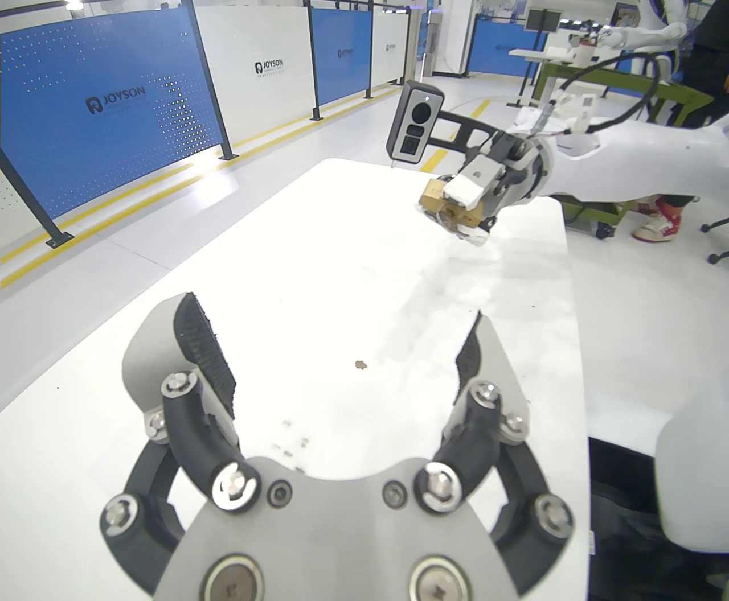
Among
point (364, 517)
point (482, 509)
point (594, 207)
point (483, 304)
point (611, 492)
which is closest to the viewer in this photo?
point (364, 517)

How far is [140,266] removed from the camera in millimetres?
1422

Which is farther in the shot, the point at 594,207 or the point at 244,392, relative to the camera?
the point at 594,207

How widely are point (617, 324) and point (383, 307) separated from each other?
1428 millimetres

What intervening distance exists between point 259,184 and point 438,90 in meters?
2.123

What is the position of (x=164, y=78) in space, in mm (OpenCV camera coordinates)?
(-1250, -1563, 1756)

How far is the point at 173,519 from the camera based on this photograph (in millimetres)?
68

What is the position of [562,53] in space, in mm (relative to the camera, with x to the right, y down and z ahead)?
(1297, -1488, 1453)

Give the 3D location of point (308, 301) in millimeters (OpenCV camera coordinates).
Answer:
(-52, -2, 391)

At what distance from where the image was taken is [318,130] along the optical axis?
299.2 centimetres

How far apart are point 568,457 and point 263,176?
2424mm

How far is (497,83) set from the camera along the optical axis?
4518 millimetres

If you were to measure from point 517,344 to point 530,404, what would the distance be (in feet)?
0.257

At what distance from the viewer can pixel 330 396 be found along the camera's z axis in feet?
0.964

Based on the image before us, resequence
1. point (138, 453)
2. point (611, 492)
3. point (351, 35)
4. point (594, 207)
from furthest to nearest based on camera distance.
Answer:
point (351, 35)
point (594, 207)
point (611, 492)
point (138, 453)

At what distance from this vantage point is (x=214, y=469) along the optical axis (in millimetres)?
61

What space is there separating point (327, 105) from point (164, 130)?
2.382m

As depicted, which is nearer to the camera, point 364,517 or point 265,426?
point 364,517

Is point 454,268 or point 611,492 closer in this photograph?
point 454,268

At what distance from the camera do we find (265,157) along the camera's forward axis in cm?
242.8

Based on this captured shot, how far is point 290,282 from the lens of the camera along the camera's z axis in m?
0.419

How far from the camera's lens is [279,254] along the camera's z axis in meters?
0.466

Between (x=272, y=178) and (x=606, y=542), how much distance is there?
96.73 inches
